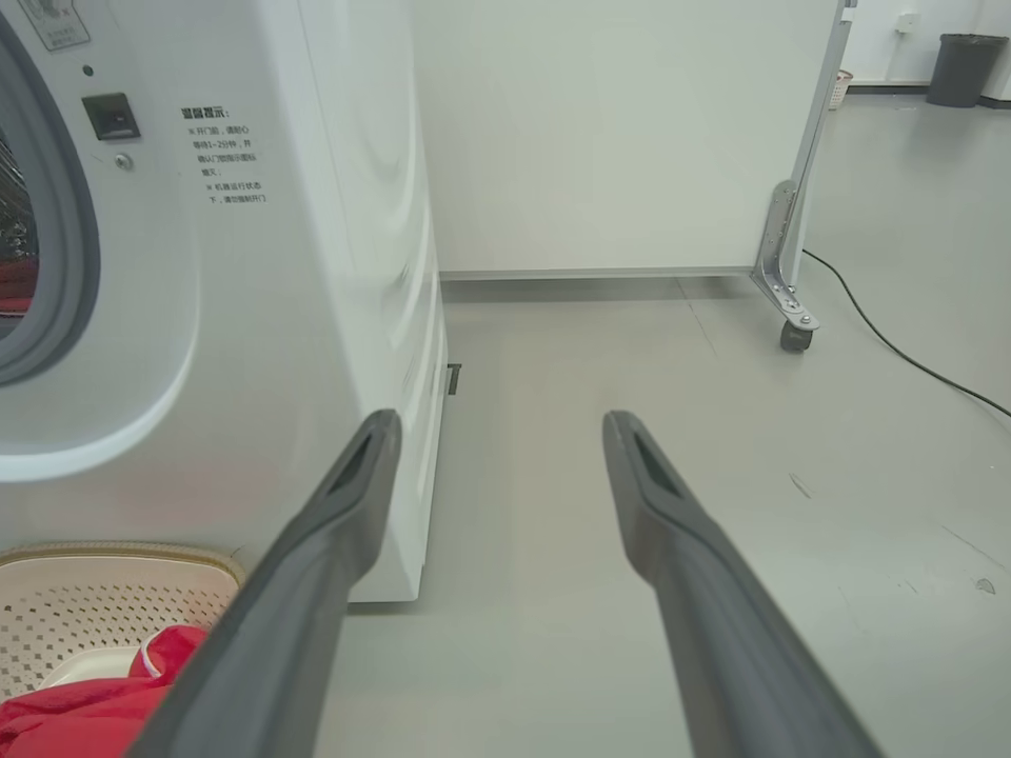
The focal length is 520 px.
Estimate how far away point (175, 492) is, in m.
0.386
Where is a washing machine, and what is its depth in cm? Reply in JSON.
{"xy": [123, 275], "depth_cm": 29.6}
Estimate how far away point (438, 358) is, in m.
0.705
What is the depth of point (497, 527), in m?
0.589
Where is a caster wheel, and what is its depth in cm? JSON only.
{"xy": [797, 338], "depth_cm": 82.3}
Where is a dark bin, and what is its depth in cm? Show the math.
Pixel: (970, 51)
Edge pixels: (936, 62), (989, 75)
Span in pixels = sqrt((989 - 936)^2 + (75 - 62)^2) = 55 px
Real span: about 21.6 cm
Distance from the camera = focal length * real span / span in pixels = 520 * 21.6 / 55 = 204.2 cm
